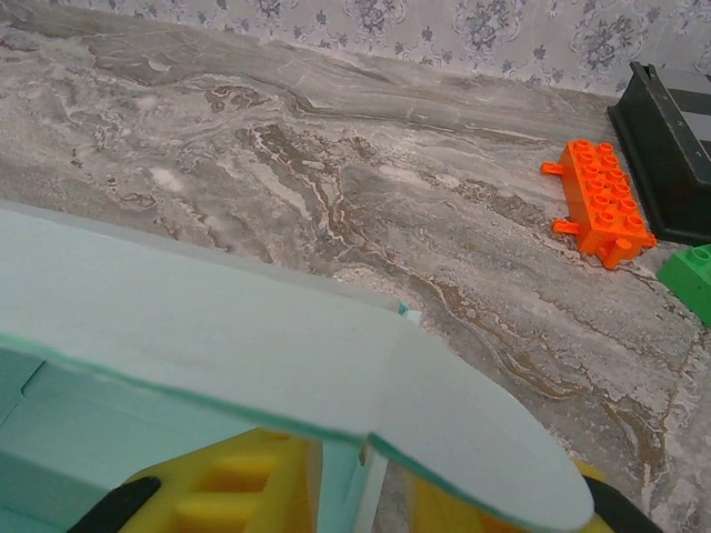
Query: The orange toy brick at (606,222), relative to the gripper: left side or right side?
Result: right
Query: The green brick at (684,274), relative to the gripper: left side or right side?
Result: right
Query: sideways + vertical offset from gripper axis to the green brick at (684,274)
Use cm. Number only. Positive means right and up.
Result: [17.6, -3.1]
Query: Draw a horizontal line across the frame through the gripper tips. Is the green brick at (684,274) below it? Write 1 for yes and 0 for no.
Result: 0
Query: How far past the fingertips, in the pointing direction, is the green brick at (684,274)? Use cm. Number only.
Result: 13.7
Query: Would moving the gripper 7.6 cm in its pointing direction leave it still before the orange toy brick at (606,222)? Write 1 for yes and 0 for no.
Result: 1
